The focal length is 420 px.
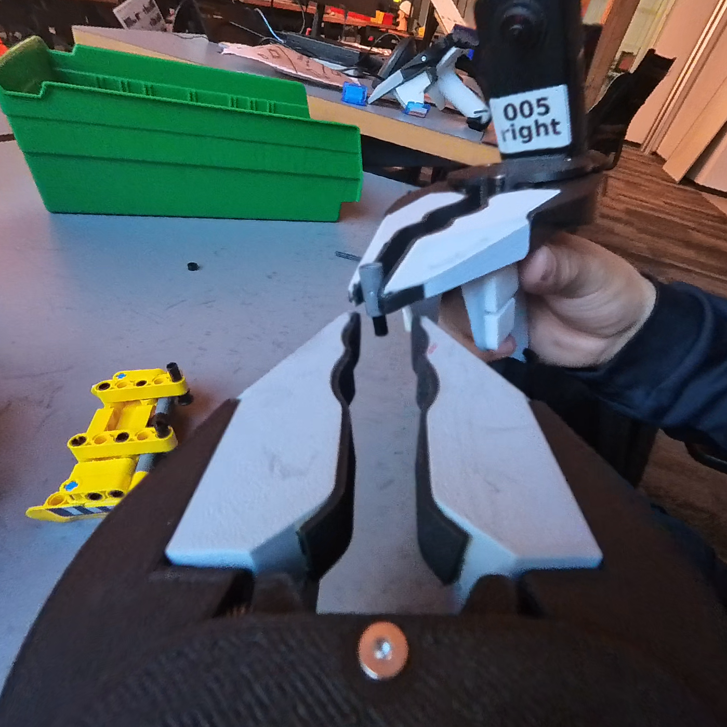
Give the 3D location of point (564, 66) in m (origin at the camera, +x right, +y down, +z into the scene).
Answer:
(0.093, -0.137, 0.185)

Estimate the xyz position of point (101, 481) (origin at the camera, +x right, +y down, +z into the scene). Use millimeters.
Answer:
(-103, 47, 174)

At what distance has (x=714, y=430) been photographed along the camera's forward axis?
28.1 cm

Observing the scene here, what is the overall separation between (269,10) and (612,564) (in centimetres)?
403.7

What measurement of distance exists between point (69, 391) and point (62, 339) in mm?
48

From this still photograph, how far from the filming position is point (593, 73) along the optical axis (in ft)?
9.529

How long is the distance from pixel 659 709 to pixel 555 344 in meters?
0.238

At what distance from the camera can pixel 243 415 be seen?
9.2 cm

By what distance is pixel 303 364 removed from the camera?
0.107 m

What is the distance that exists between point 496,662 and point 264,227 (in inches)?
17.20

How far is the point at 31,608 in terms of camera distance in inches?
6.20

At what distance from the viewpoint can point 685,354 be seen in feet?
0.868

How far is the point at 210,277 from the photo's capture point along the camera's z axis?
34.4 cm

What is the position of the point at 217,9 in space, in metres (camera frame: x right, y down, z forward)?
(-0.305, -0.749, 0.893)

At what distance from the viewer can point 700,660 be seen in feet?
0.166

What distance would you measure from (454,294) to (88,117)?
1.058 ft

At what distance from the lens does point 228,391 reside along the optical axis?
25.2cm
